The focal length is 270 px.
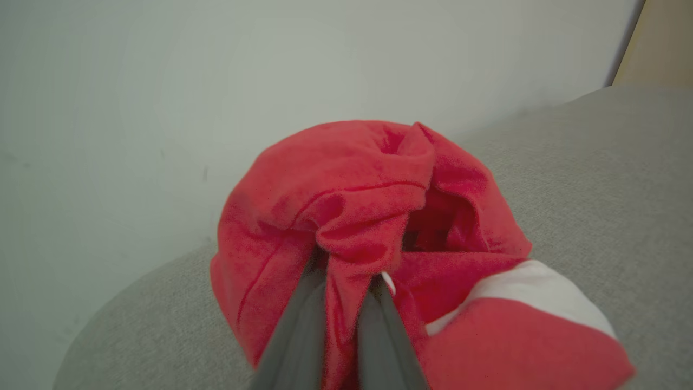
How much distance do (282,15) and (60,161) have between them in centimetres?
25.8

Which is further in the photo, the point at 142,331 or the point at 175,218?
the point at 175,218

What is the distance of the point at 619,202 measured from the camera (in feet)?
0.508

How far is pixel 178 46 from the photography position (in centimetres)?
23.7

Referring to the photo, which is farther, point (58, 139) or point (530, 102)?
point (530, 102)

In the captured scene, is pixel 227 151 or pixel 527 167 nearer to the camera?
pixel 527 167

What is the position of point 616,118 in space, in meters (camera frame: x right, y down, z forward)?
(0.290, -0.103, 0.261)

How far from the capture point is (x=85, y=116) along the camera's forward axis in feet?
0.750

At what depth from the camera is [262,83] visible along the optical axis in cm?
28.8

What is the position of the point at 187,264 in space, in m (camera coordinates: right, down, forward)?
(-0.110, 0.034, 0.183)

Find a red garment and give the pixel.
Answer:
(336, 179)

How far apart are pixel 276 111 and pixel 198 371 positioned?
0.903 feet

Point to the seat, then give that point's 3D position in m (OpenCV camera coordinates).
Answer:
(596, 179), at (0.179, -0.026, 0.178)

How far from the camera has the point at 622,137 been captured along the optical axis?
0.731 ft

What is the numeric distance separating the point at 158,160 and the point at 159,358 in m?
0.224

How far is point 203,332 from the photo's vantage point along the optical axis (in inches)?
5.20

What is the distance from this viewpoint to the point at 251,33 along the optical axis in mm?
260

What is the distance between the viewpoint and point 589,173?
0.185m

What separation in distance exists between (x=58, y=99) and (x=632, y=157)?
1.566 feet
